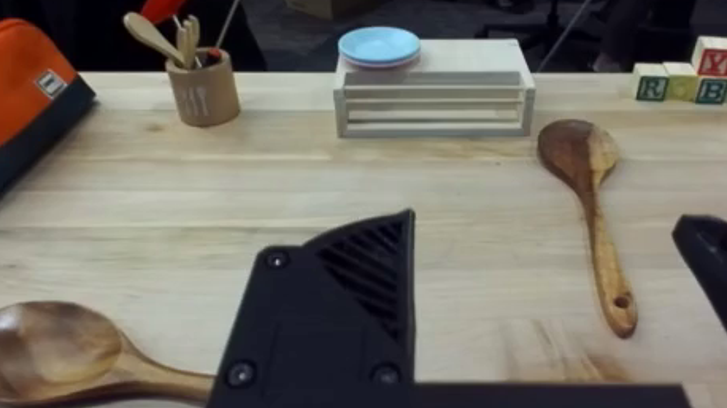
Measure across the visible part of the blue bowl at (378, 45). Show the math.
True size ≈ 7.8 cm
Edge pixels: (338, 45), (419, 45)
Apparent size = 419 - 338 = 81 px
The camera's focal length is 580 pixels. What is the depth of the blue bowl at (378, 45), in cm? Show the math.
Distance = focal length * true size / apparent size = 580 * 7.8 / 81 = 55.9 cm
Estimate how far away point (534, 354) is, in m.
0.350
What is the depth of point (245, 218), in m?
0.454
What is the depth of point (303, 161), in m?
0.518
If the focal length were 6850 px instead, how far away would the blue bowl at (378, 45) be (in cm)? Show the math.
Distance = focal length * true size / apparent size = 6850 * 7.8 / 81 = 659.6 cm
